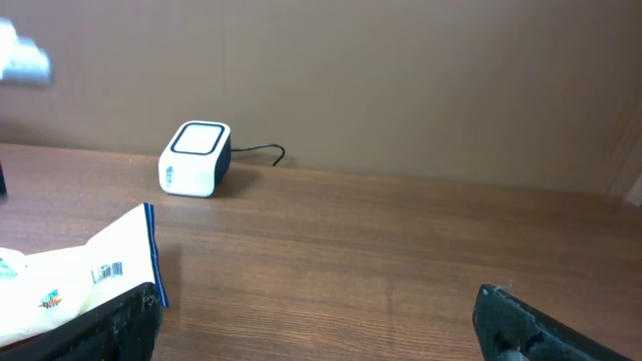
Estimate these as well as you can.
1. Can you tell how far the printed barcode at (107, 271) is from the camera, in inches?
11.9 inches
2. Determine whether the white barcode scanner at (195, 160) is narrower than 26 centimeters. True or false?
true
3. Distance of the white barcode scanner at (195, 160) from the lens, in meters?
0.493 meters
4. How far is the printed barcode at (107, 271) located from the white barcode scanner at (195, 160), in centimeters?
22.2 centimeters
